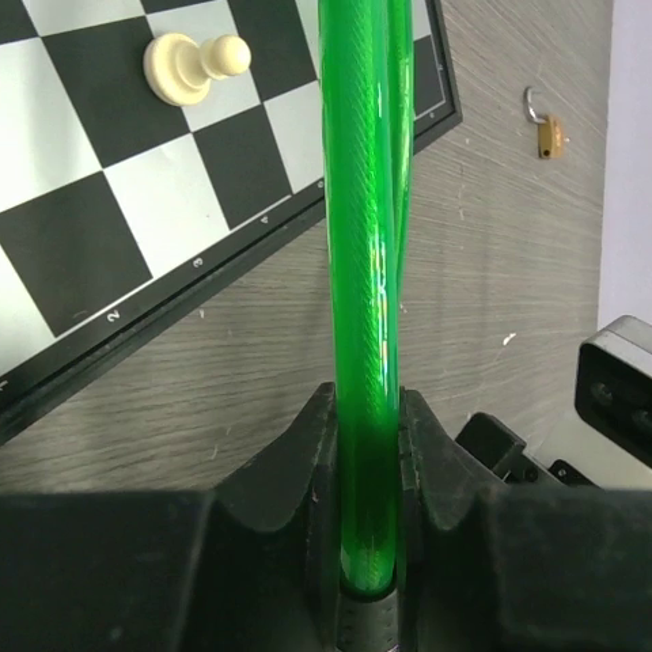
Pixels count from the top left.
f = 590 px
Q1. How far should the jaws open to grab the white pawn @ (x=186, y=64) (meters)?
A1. 0.017 m

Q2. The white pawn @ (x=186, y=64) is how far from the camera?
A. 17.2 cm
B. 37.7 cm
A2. A

